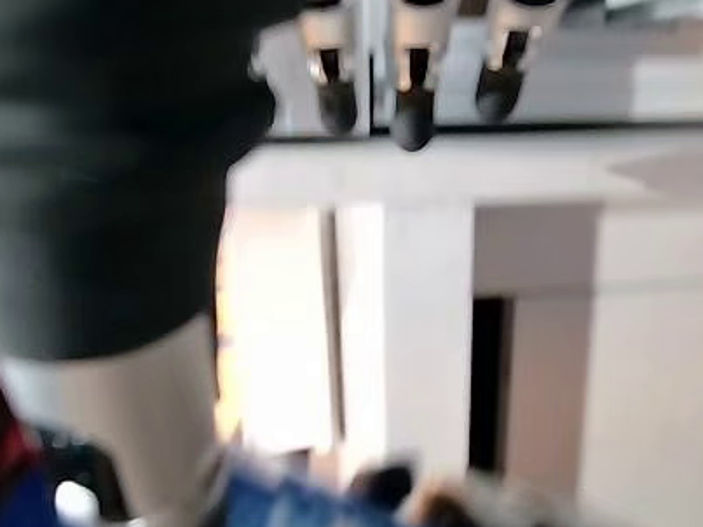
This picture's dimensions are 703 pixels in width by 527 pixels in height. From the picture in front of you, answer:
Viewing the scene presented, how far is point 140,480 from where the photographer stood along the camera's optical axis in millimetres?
86

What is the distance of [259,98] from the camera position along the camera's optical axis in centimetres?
6.6

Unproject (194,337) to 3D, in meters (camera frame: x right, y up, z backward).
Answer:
(-0.023, -0.011, -0.078)

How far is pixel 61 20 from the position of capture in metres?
0.047

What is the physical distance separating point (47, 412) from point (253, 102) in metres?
0.052

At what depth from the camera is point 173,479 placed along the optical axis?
92 millimetres

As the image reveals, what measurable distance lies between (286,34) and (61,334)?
285 mm

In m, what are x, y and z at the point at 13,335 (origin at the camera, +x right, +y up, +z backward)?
(-0.042, -0.009, -0.067)

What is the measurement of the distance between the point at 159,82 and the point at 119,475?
0.061 metres

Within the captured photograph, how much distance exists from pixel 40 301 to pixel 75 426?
0.025m

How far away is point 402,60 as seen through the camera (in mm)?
167

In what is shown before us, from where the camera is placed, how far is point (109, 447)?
80mm

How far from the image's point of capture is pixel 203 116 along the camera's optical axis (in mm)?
60

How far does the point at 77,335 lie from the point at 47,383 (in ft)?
0.043

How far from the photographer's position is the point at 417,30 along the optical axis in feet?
0.527

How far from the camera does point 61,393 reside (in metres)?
0.074

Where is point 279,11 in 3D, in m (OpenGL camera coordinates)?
(-0.008, 0.029, -0.063)

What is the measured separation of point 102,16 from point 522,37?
0.133 meters
